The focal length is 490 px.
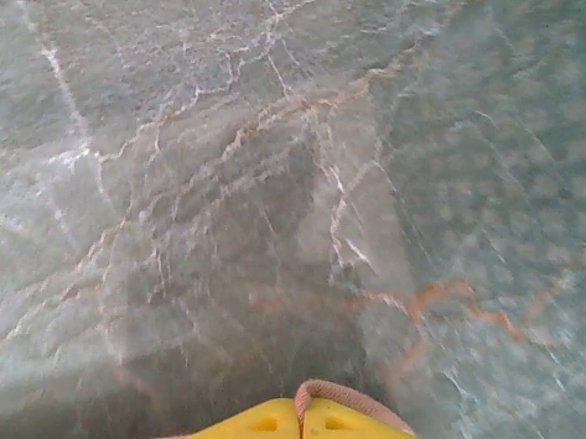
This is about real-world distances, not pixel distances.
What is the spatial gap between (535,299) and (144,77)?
0.101 m

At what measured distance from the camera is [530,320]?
11.3cm

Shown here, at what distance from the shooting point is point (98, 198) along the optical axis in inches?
3.99

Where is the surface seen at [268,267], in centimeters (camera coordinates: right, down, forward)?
(-0.5, 1.1, 10.6)

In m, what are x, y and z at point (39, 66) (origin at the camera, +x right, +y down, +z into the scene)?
(-0.051, -0.030, 0.098)

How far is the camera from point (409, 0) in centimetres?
10.4

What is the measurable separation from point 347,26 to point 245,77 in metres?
0.024

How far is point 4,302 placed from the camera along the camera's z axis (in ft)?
0.332

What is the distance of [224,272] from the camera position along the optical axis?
105mm

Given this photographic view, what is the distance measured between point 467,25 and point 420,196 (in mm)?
38

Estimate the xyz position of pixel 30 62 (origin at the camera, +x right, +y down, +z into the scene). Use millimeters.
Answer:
(-52, -31, 98)

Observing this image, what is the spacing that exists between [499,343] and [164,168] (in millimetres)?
87

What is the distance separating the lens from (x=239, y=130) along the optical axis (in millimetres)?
103

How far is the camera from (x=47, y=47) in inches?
3.86

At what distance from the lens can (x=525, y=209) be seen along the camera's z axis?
0.111 m

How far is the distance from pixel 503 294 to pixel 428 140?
41 mm

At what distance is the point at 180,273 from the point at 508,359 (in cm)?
8.0

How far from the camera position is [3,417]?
10.3 cm
